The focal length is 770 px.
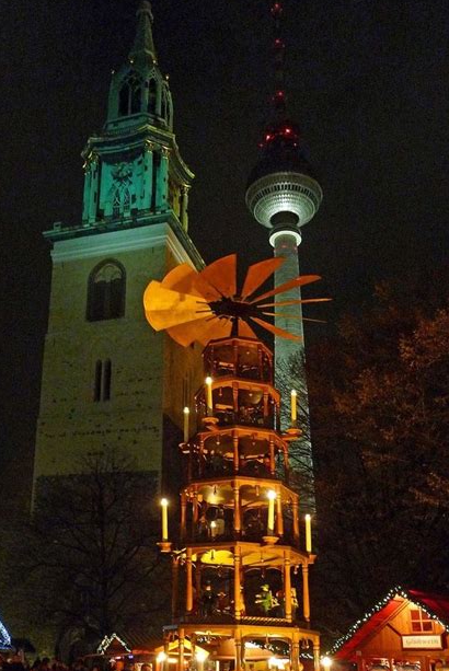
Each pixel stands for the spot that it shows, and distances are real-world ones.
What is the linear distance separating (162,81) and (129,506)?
1318 inches

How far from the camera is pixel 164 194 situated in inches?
1954

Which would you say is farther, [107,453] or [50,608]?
[107,453]

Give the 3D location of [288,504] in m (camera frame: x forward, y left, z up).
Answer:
(14.47, -1.19, -3.14)

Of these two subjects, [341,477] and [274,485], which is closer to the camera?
[274,485]

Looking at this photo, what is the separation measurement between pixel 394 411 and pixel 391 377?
967 millimetres

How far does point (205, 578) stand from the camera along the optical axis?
15.7 m

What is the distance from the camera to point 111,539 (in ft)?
119

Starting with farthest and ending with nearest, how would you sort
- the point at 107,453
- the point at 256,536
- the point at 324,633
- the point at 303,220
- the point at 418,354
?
the point at 303,220 > the point at 107,453 > the point at 324,633 > the point at 418,354 > the point at 256,536

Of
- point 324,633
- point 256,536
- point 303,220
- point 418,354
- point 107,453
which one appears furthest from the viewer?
point 303,220

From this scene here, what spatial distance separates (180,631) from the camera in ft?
39.9

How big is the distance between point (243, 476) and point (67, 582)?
22.1m

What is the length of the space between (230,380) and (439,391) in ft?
28.4

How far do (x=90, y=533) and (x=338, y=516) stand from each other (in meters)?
15.0

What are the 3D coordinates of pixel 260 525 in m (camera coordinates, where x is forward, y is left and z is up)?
(13.44, -0.61, -3.29)

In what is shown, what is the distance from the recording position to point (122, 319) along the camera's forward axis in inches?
1786

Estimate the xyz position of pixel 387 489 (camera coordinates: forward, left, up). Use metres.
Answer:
(22.24, -4.65, -4.41)

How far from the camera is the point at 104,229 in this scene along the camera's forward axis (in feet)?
156

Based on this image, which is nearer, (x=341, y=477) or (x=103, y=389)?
(x=341, y=477)

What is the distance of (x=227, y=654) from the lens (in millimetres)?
13074

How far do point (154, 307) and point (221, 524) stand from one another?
4.25 m

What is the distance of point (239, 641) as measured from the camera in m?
11.8

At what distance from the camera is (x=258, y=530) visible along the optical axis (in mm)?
12798
